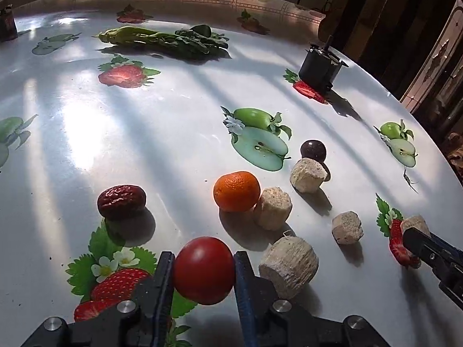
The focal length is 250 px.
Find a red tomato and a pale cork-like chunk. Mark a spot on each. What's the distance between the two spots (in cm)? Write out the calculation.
Red tomato: at (203, 271), depth ≈ 10.2 cm
Pale cork-like chunk: at (273, 208), depth ≈ 16.2 cm
Difference in the image plane ≈ 5.2 cm
Depth difference = 16.2 - 10.2 = 6.0 cm
Distance = √(difference in the image plane² + depth difference²) = √(5.2² + 6.0²) = 7.9 cm
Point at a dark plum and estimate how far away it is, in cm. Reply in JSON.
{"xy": [313, 150], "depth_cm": 21.6}
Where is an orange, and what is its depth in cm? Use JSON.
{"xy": [236, 191], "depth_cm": 16.0}
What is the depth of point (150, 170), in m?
0.187
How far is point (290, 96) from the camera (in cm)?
30.2
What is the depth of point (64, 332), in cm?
6.1
